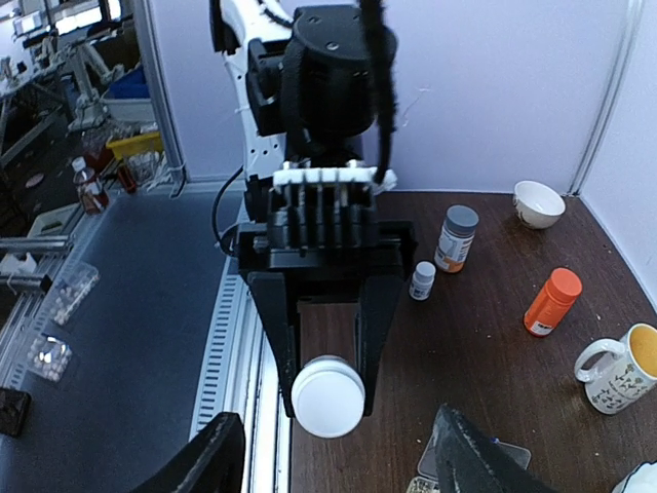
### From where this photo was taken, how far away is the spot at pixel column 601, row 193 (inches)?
27.3

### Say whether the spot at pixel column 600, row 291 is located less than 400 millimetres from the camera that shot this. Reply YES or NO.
NO

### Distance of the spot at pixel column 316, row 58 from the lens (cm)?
15.5

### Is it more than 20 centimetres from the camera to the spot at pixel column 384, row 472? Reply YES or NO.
YES

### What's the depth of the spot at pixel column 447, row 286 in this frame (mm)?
549

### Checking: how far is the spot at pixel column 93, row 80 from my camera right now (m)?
0.969

